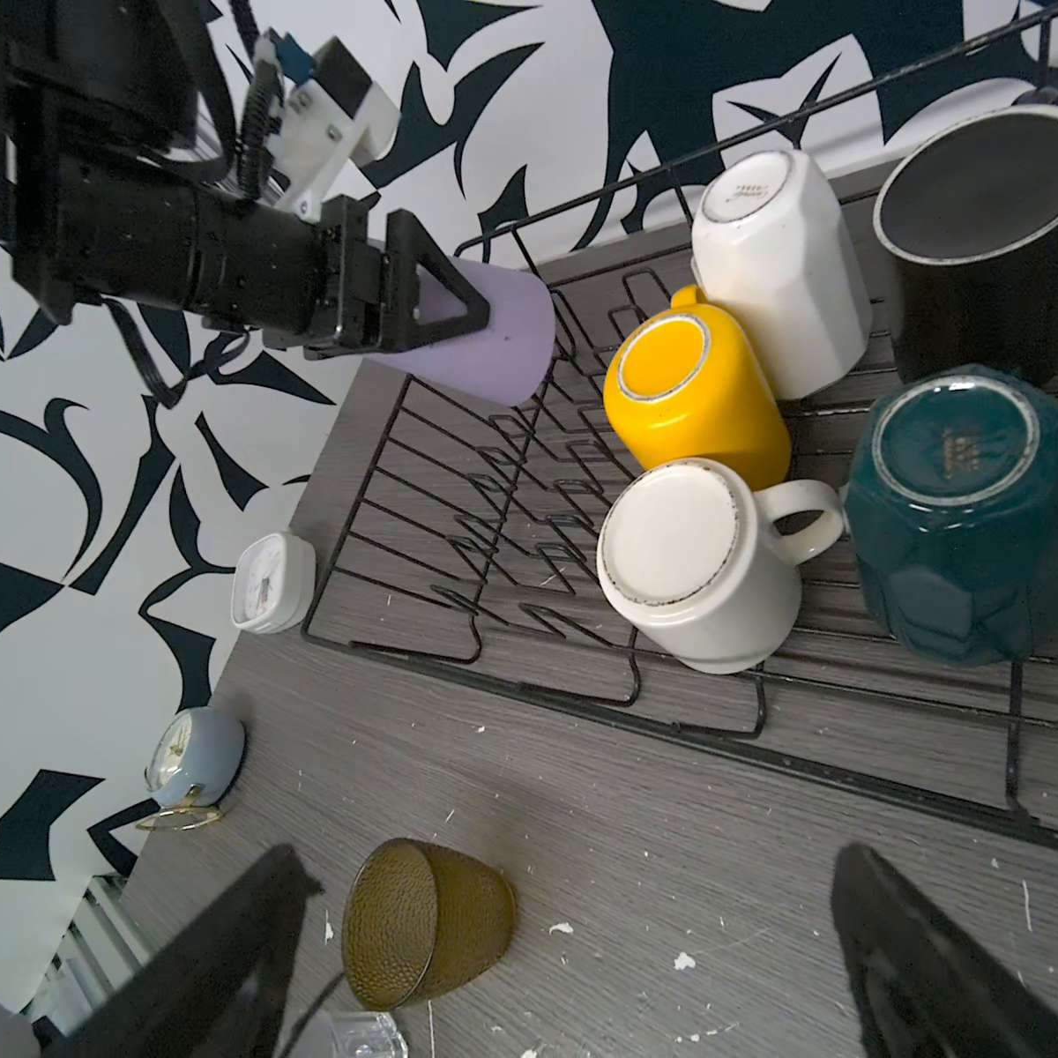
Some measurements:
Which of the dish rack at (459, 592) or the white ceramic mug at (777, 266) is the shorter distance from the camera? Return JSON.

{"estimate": "white ceramic mug"}

